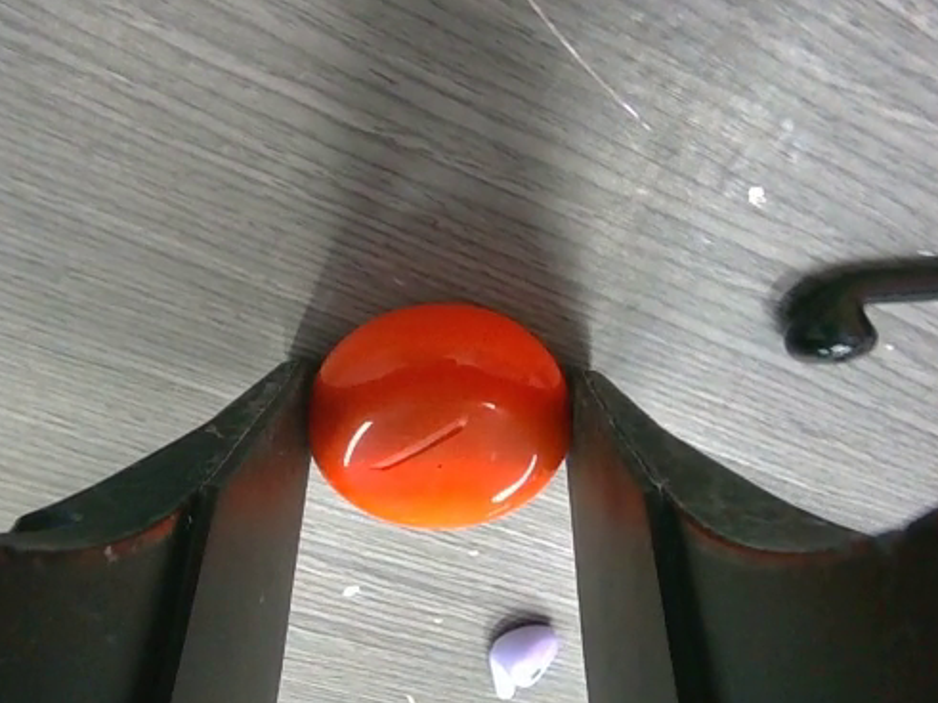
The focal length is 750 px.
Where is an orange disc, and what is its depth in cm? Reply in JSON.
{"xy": [440, 407], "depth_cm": 12.8}
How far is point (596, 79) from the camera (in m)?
0.12
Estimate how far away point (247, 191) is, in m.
0.13
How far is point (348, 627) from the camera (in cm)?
20.0
